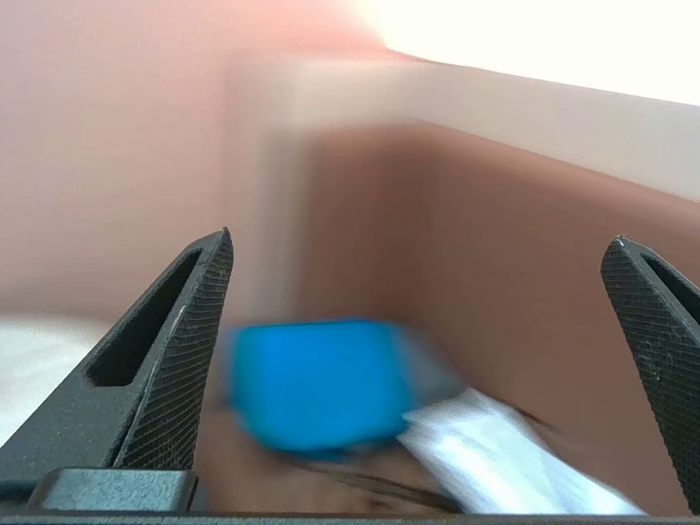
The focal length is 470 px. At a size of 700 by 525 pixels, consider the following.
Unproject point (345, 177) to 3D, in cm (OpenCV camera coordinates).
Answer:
(-0.5, -14.8, 82.3)

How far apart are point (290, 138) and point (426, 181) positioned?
0.866 feet

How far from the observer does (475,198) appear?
2.594 ft

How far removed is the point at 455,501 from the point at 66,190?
28.68 inches

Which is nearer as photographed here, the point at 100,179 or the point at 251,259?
the point at 100,179

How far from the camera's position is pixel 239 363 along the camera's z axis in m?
0.824

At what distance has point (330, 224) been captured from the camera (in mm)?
856

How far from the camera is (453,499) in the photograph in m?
0.714

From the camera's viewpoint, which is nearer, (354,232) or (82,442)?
(82,442)

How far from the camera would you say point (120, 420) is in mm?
71

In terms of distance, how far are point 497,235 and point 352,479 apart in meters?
0.468

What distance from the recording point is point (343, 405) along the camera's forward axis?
819mm

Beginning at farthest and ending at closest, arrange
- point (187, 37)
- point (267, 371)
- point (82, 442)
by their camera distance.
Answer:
1. point (267, 371)
2. point (187, 37)
3. point (82, 442)

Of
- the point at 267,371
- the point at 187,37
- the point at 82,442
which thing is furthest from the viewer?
the point at 267,371

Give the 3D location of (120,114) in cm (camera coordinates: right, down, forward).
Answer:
(-31.5, -20.5, 67.2)

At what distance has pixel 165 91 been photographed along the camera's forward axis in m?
0.688

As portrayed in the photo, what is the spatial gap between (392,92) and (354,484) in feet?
2.203

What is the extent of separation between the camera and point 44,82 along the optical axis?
0.611m

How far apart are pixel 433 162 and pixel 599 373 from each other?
0.453m

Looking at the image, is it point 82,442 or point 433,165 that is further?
point 433,165

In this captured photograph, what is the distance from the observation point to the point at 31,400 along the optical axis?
1.808 ft

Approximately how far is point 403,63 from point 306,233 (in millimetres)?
346

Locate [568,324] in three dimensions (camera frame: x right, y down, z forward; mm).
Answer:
(332, 94, 684)
